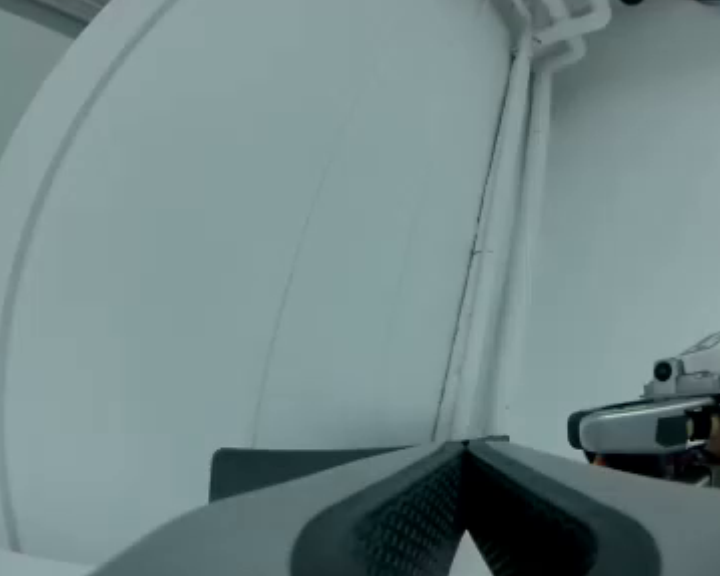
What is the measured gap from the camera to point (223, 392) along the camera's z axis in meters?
0.56

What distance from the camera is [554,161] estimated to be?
3.314ft

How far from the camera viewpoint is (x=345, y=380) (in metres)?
0.69

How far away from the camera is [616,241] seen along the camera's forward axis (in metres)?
0.74

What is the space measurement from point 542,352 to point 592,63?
1434 millimetres

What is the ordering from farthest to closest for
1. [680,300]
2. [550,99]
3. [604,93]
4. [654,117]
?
[550,99], [604,93], [654,117], [680,300]

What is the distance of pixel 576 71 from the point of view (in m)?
1.04

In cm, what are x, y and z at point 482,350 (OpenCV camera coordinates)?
(34.7, 18.4, 81.6)

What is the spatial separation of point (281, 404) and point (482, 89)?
1211mm

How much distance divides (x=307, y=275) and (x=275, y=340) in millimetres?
144

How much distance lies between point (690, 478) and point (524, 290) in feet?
2.92

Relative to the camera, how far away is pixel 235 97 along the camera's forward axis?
0.57 meters

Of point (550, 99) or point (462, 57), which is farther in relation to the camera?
point (550, 99)

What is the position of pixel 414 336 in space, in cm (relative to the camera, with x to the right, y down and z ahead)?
(13.9, 12.8, 79.0)

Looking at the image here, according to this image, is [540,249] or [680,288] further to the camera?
[540,249]

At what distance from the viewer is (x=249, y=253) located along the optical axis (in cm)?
59.8

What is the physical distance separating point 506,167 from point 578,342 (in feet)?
2.14

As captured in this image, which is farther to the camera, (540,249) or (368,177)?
(540,249)

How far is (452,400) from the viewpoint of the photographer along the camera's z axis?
815 mm

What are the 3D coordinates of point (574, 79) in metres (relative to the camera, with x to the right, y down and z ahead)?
(0.942, -1.048, 1.040)

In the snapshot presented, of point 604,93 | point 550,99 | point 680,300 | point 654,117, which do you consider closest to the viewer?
point 680,300

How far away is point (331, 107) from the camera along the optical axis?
26.78 inches

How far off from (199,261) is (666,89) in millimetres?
1634
